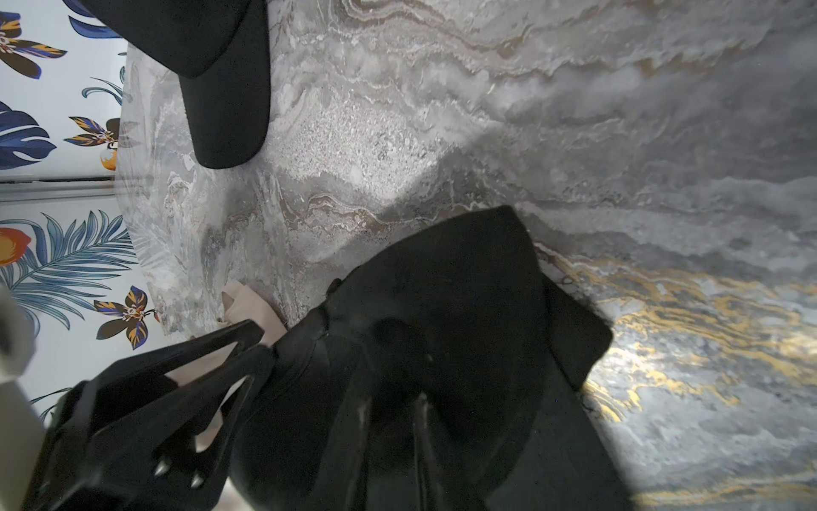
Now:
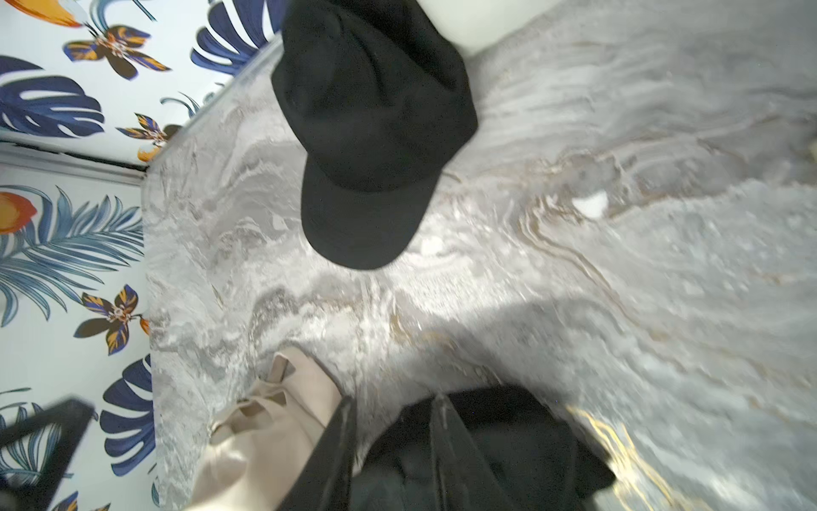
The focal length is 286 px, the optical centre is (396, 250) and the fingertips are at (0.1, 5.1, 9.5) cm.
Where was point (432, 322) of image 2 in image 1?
[309, 187]
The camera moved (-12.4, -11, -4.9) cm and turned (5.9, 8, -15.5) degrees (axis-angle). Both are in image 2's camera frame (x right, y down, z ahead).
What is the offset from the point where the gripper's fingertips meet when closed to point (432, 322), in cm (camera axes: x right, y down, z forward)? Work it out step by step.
In image 1: (309, 187)
Lens distortion: small
With the camera's turn undone = (309, 187) rotated by (-5.9, -8, 15.5) degrees = (283, 188)
Disparity in x = 283 - 432 = -149 px
Pixels from centre = 283 - 396 = -113 px
Depth = (focal length × move right - pixels from centre × move ahead) / disparity = (286 × (-12.4) - (-113) × (-4.9)) / (-149) = (-3546.4 - 553.7) / (-149) = -4100.1 / (-149) = 27.5 cm
Right of the camera ≈ 3.5 cm
Down from the camera ≈ 6.5 cm
Offset = (right, down, depth) - fingertips = (3.5, 6.5, 27.5) - (0.1, 5.1, 9.5) = (3.4, 1.4, 18.0) cm
Between the fingers? no
